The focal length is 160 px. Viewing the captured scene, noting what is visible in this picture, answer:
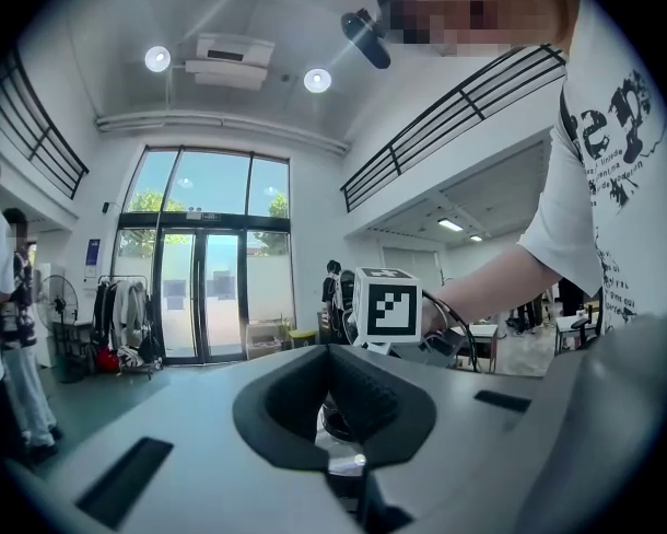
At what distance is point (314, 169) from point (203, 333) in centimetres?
485.7

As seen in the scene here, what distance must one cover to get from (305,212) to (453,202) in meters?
3.477

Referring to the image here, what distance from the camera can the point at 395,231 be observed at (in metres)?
5.032

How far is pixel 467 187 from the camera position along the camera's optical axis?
2.634m

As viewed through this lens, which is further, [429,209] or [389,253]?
[389,253]

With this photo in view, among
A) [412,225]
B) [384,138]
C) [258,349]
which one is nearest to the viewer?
[258,349]

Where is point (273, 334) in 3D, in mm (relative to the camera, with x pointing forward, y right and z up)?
(2796, -1082, -1236)

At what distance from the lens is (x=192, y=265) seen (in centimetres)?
273.5

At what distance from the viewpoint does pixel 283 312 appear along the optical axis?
3.530 m

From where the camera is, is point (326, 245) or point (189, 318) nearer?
point (189, 318)

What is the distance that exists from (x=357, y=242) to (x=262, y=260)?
2520 millimetres

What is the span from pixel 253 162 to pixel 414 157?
391.0 centimetres

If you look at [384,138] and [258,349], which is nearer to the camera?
[258,349]

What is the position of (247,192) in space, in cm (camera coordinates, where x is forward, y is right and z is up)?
(352.9, -207.6, 182.7)

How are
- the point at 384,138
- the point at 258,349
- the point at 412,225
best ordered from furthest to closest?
the point at 412,225 > the point at 384,138 > the point at 258,349

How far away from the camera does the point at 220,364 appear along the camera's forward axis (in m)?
2.649

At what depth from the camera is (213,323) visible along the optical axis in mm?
2783

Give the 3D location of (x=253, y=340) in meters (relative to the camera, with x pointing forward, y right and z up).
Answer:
(2.491, -1.351, -1.257)

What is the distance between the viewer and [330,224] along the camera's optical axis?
421.6 centimetres

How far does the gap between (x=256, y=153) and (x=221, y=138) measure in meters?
1.020

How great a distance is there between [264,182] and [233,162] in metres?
1.015

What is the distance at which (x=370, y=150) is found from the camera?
355.8cm

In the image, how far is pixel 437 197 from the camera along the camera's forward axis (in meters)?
2.757
